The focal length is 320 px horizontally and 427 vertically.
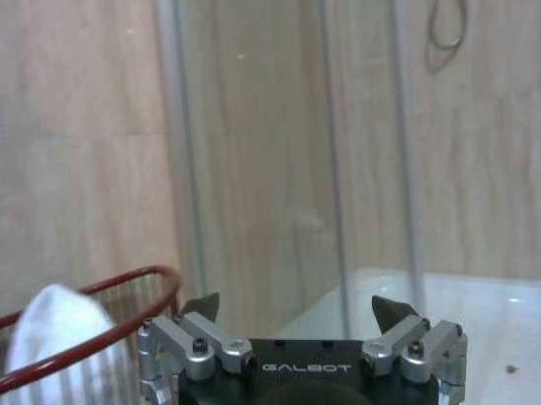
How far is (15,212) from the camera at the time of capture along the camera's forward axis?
51.4 cm

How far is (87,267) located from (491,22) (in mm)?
1269

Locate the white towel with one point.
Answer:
(56, 323)

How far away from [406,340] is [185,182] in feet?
2.108

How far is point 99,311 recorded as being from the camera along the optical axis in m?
0.500

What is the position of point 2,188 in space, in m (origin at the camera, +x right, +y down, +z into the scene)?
(-0.411, -0.017, 0.503)

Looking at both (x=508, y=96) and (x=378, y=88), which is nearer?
(x=508, y=96)

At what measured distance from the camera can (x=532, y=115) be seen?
98.8cm

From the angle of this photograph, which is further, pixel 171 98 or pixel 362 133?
pixel 362 133

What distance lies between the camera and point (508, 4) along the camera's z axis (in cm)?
99.9

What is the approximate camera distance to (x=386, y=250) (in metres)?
1.315

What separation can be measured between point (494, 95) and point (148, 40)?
1.069 m

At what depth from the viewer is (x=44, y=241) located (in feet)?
1.769

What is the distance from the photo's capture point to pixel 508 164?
1038mm

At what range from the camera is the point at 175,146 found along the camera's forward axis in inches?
28.42

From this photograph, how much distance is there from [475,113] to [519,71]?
0.151 metres

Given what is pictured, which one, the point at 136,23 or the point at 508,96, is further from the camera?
the point at 508,96

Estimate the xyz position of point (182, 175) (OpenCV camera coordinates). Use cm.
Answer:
(-19.7, -4.6, 73.0)
